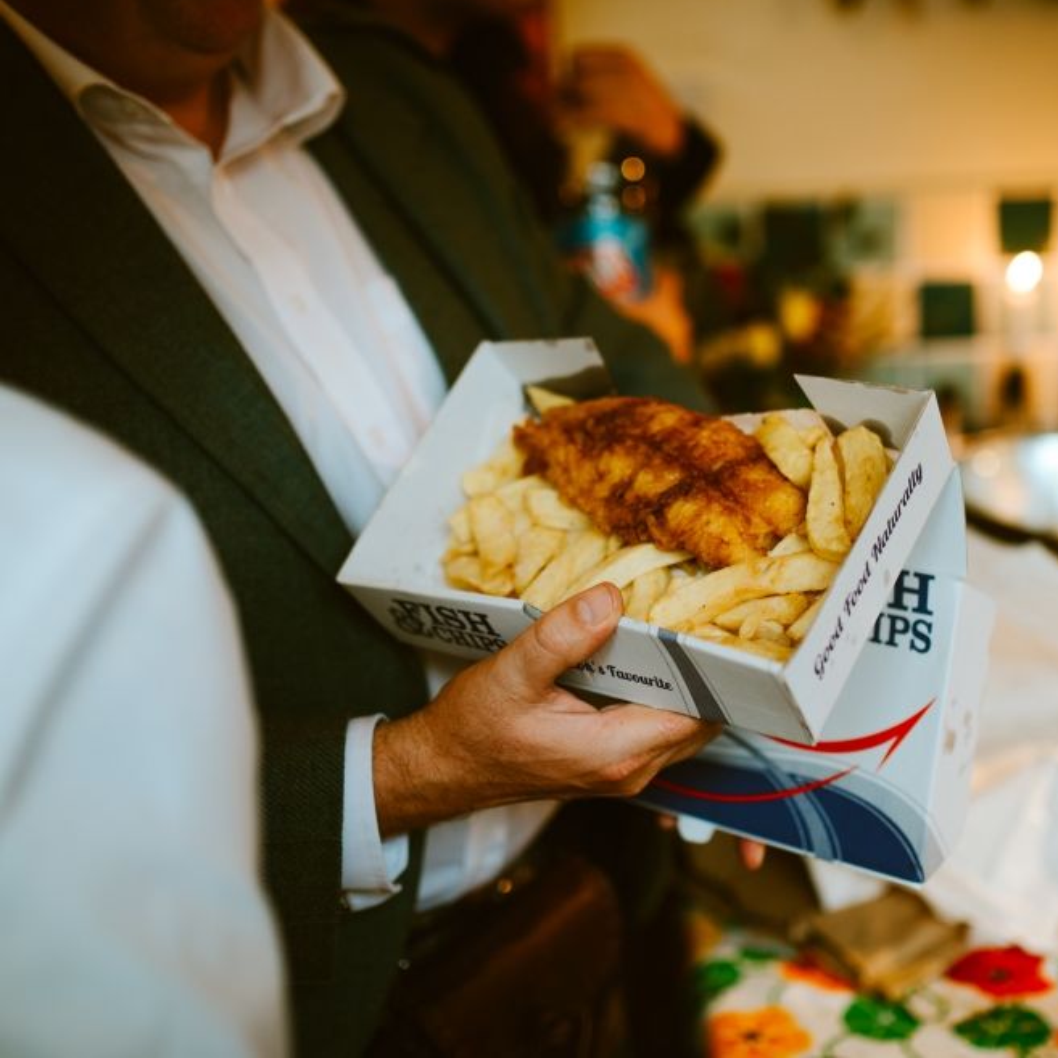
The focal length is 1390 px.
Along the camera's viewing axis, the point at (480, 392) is 778 millimetres out.
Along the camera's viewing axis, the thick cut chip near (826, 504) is 611 millimetres out.
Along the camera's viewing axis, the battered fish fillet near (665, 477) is 654 millimetres out.
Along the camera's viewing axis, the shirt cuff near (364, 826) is 710 millimetres out.
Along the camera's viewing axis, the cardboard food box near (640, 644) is 594 millimetres out.
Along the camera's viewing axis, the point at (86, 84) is 759 millimetres out.
